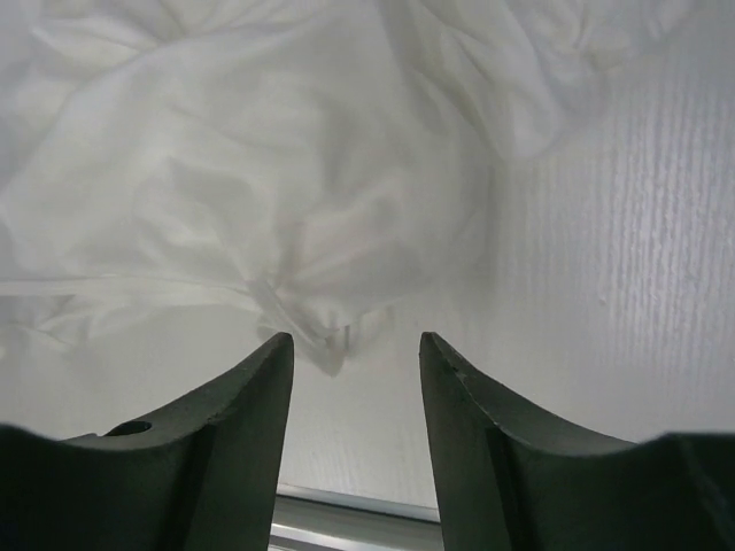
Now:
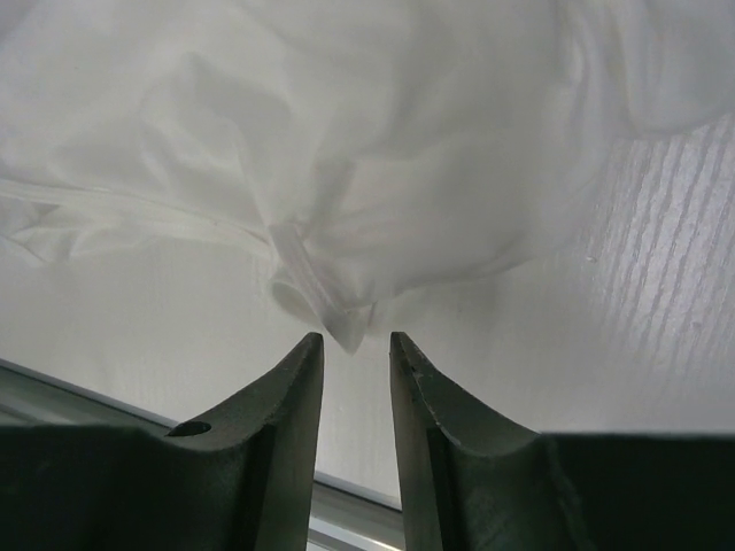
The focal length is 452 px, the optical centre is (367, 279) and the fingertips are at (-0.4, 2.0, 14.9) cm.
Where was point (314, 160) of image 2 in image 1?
[273, 224]
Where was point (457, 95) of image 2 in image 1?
[369, 159]
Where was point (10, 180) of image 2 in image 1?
[32, 281]
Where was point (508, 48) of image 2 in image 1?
[397, 119]
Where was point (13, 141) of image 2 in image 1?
[32, 249]
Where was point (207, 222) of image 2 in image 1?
[197, 287]
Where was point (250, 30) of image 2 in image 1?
[208, 135]
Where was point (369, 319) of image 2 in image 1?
[344, 345]
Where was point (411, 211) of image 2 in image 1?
[356, 251]
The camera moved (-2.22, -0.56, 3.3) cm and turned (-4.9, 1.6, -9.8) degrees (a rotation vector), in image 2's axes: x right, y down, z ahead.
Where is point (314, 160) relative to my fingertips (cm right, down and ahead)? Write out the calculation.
In image 1: (273, 224)
Lens distortion: small
Corrected for the turn = (273, 224) rotated by (4.9, -1.6, 9.8) degrees = (273, 167)
Disparity in x = 273 - 314 = -41 px
Pixels from centre = 273 - 367 = -94 px
Depth = (focal length · move right - pixels from centre · move ahead) / disparity = (452 · (-2.22) - (-94) · 3.3) / (-41) = (-1003.44 - (-310.2)) / (-41) = -693.24 / (-41) = 16.9 cm
Right of the camera = (x - centre x) · depth / focal length = (314 - 367) · 16.9 / 452 = -2.0 cm
Down from the camera = (y - centre y) · depth / focal length = (160 - 279) · 16.9 / 452 = -4.4 cm
Offset = (right, down, depth) - fingertips = (-2.0, -4.4, 16.9) - (-0.4, 2.0, 14.9) = (-1.6, -6.4, 2.0) cm
Would closing now pinch that exact spot? no
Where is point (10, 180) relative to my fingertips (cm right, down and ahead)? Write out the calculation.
In image 1: (32, 281)
Lens distortion: small
Corrected for the turn = (32, 281) rotated by (4.9, -1.6, 9.8) degrees = (17, 182)
Disparity in x = 17 - 10 = 7 px, too small to triangulate
Depth by eye ≈ 25.0 cm
Right of the camera ≈ -20.1 cm
Down from the camera ≈ -5.5 cm
Offset = (right, down, depth) - fingertips = (-20.1, -5.5, 25.0) - (-0.4, 2.0, 14.9) = (-19.7, -7.5, 10.1) cm
Would closing now pinch that exact spot? no
